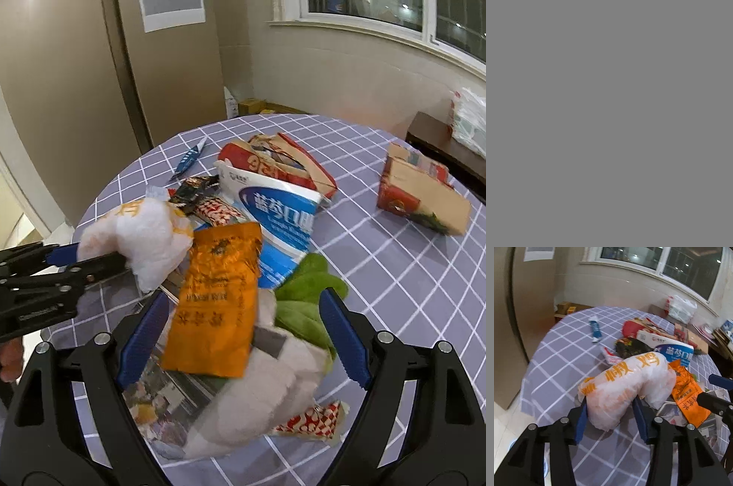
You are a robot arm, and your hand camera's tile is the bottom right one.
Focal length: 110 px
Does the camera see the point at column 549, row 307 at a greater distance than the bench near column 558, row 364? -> yes
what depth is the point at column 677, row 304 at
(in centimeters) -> 74 centimeters
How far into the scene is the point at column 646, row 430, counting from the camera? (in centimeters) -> 7 centimeters
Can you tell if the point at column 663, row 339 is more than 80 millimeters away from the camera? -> yes
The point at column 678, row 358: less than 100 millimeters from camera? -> no
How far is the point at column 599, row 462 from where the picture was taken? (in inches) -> 3 inches
